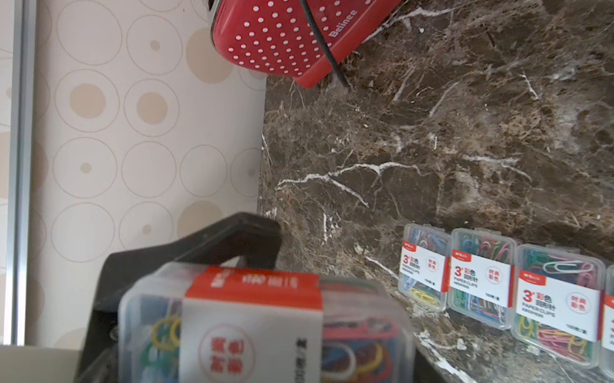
Prompt: Is the spot at pixel (39, 273) less than 400 mm away from where the picture was taken? Reply YES or NO.
Response: NO

Prompt: How far away from the viewer does the spot at pixel (261, 35) sit?
Response: Roughly 403 mm

Prompt: Need the farther of the spot at pixel (343, 24) and the spot at pixel (228, 341) from the camera.
Response: The spot at pixel (343, 24)

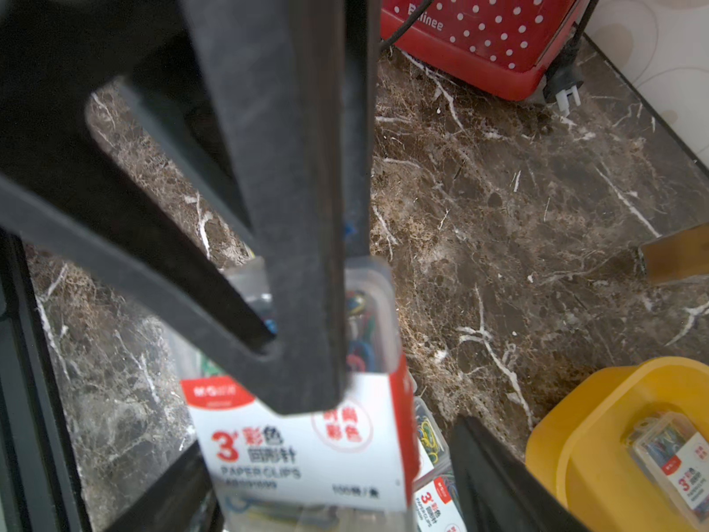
Prompt: Is the spot at pixel (405, 127) less than 200 mm away from where the picture was taken? Reply YES or NO.
Response: NO

Prompt: How far away from the viewer does the spot at pixel (387, 142) sit?
Response: Roughly 347 mm

Prompt: Need the farther of the spot at pixel (569, 402) and the spot at pixel (180, 122) from the camera.
Response: The spot at pixel (569, 402)

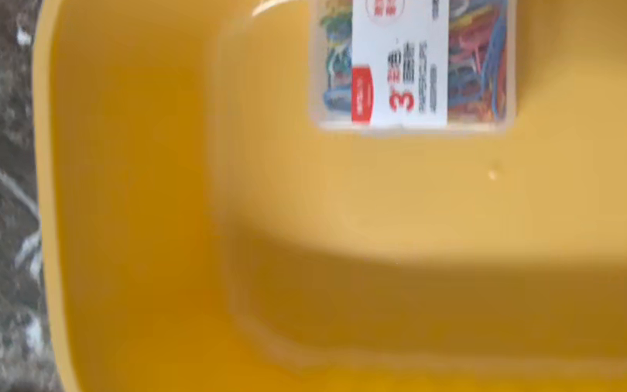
Prompt: Is the spot at pixel (96, 228) less than 100 mm away from where the picture was taken? Reply YES or NO.
Response: NO

Prompt: How far away from the viewer does the spot at pixel (217, 117) sit?
Response: Roughly 220 mm

Prompt: Need the farther of the spot at pixel (601, 266) and the spot at pixel (267, 362) from the camera.
Response: The spot at pixel (267, 362)

